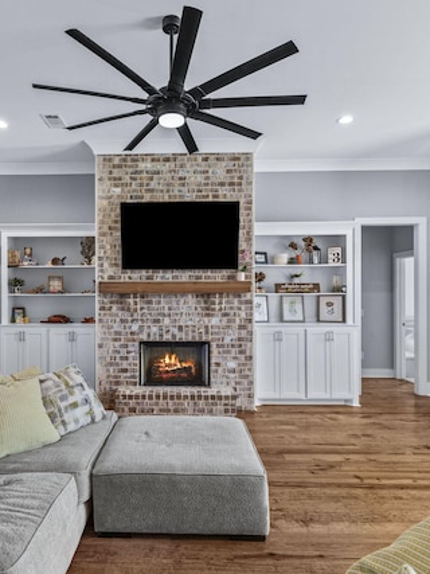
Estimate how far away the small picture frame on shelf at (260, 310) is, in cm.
532.0
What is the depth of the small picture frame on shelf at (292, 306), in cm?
536.7
